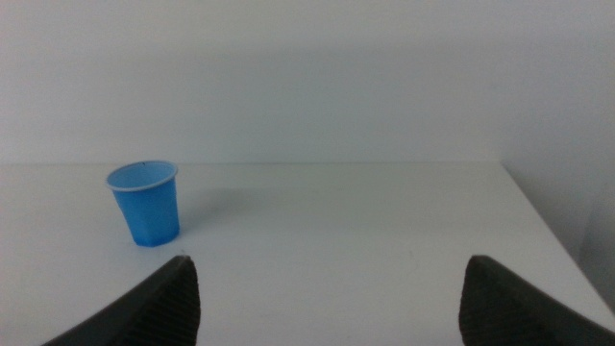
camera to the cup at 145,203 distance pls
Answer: 443 mm
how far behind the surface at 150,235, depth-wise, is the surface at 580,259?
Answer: 207 mm
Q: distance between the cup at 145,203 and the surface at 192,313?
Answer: 356 mm
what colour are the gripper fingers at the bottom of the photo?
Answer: black
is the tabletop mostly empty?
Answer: yes, mostly empty
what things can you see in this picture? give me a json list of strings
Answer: ["blue cup", "white table", "white wall", "black gripper fingers"]
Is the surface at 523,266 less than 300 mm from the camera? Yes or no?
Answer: no
